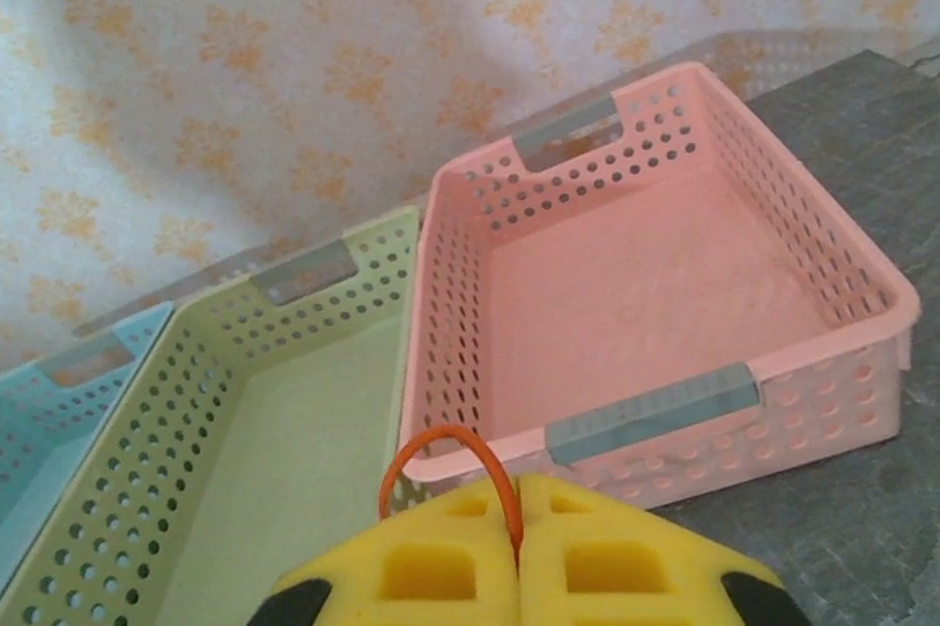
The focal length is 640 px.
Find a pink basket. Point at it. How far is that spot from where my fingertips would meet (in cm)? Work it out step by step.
Where the fingertips would meet: pixel (521, 503), depth ≈ 9.3 cm
Pink basket: pixel (659, 317), depth ≈ 38.2 cm
Ahead = object depth - fingertip depth = 38.2 - 9.3 = 28.9 cm
Right of the fingertips ≈ 8.4 cm
Down from the fingertips ≈ -0.3 cm
Straight-line distance = √(ahead² + right² + down²) = √(28.9² + 8.4² + (-0.3)²) = 30.1 cm
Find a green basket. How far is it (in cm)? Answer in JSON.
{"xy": [243, 452], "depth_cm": 44.5}
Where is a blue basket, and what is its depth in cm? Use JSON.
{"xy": [54, 400], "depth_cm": 53.5}
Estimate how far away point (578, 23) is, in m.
0.506
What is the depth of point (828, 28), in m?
0.528
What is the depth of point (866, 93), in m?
0.485
